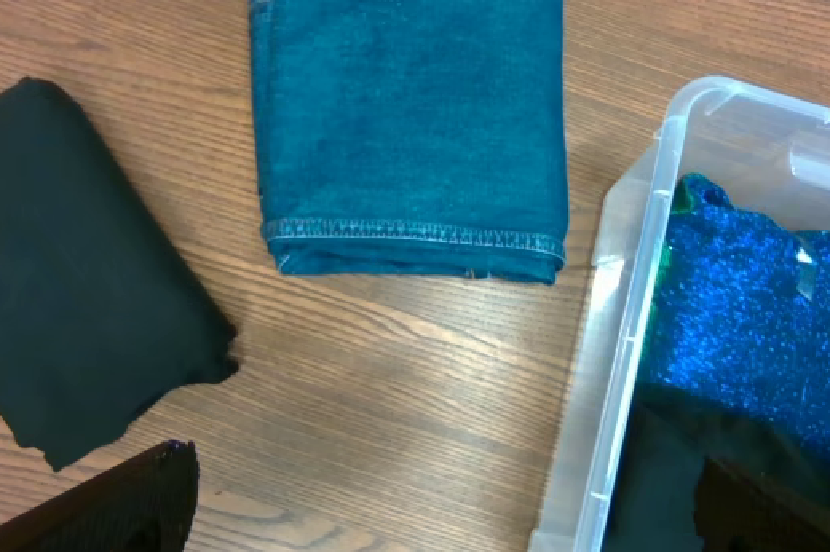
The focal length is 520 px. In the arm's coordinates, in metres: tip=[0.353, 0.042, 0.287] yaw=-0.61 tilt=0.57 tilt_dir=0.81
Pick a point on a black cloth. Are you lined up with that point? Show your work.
Black cloth: at (82, 324)
Where the gripper would land: (404, 377)
Error right in the picture ≈ -0.209 m
Error up in the picture ≈ 0.035 m
Picture right, in the arm's axes = (cos(yaw), sin(yaw)) = (cos(-0.61), sin(-0.61)) = (0.820, -0.573)
Picture up, in the arm's axes = (-sin(yaw), cos(yaw)) = (0.573, 0.820)
Move = error right * picture right + error up * picture up = -0.209 * (0.820, -0.573) + 0.035 * (0.573, 0.820) = (-0.151, 0.148) m
Goal = tip + move = (0.353, 0.042) + (-0.151, 0.148) = (0.202, 0.190) m
Distance to move = sqrt((-0.151)^2 + 0.148^2) = 0.211 m
Lined up (within 0.02 m)? 0.211 >= 0.02, so no
